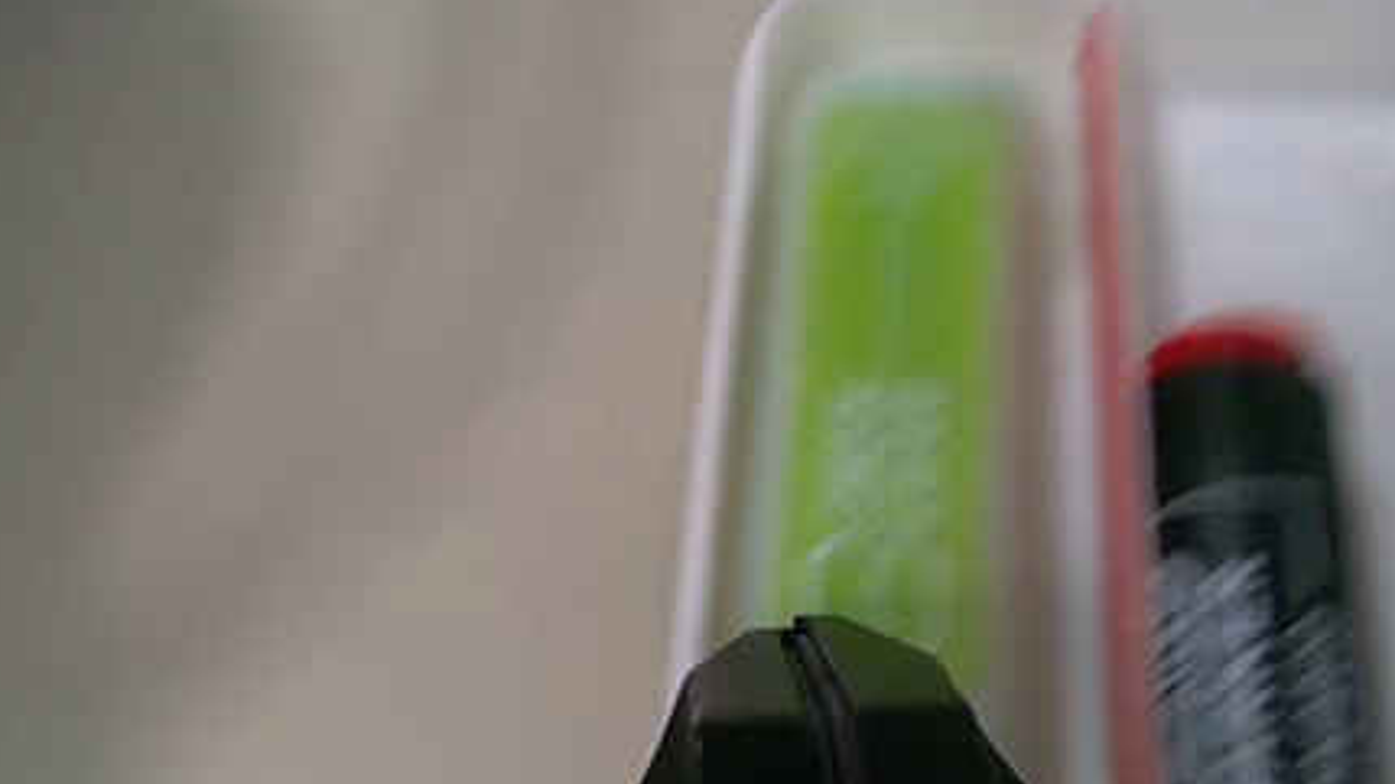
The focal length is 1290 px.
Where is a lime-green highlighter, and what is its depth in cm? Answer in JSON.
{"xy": [902, 200], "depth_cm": 12.6}
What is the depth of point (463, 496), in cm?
13.4
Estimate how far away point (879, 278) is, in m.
0.122
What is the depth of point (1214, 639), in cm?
10.2
